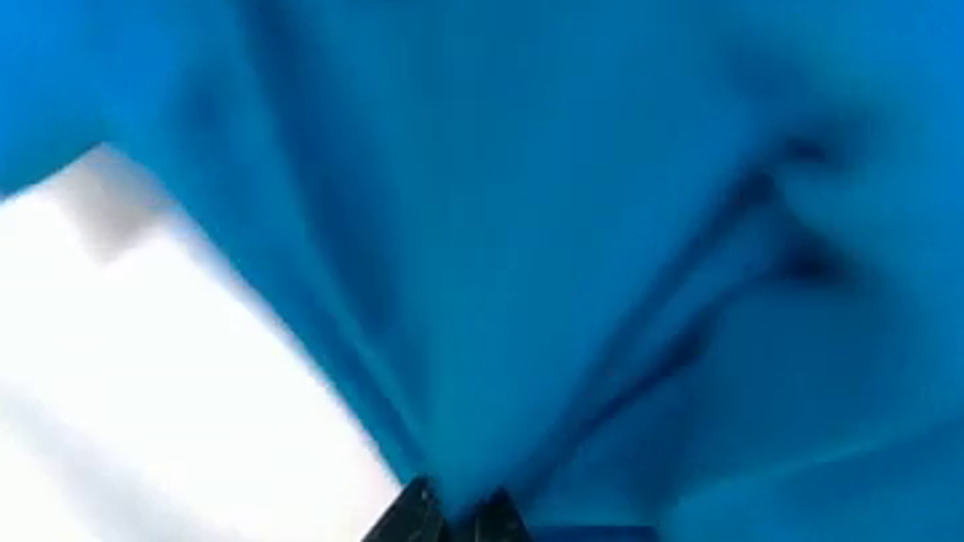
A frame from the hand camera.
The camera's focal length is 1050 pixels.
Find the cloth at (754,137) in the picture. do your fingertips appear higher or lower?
The fingertips are lower in the picture.
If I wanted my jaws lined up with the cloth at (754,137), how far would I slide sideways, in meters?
About 0.041 m to the right.
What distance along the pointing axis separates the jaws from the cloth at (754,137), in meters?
0.032 m or so.
